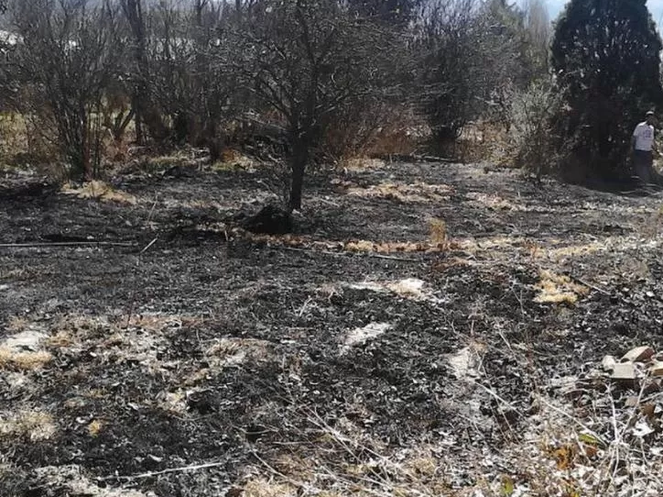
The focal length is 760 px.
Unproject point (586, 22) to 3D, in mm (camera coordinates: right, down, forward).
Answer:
(5017, -4442, 14782)

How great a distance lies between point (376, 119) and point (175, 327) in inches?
435

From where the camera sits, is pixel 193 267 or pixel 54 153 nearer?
pixel 193 267

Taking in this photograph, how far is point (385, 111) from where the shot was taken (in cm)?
1592

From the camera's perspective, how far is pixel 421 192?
1161cm

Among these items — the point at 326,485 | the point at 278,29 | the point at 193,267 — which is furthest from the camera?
the point at 278,29

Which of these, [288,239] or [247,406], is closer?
[247,406]

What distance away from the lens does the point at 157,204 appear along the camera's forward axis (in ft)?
32.0

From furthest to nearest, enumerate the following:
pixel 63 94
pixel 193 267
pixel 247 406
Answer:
pixel 63 94
pixel 193 267
pixel 247 406

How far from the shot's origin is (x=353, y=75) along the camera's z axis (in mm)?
9094

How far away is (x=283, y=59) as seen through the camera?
8.57 m

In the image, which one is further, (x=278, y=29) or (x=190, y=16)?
(x=190, y=16)

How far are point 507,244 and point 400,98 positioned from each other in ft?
27.6

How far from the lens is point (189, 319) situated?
515 cm

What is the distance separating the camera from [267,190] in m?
11.2

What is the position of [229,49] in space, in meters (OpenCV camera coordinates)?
(-1.23, -2.40, 9.19)

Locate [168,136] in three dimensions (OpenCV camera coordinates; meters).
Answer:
(-3.18, -2.20, 15.02)

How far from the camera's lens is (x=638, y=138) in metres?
13.8

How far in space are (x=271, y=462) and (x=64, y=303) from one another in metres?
2.69

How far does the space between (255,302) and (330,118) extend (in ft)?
26.1

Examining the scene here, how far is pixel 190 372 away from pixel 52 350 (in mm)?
934

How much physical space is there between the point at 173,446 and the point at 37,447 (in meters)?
0.61

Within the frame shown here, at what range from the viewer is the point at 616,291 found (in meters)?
5.47
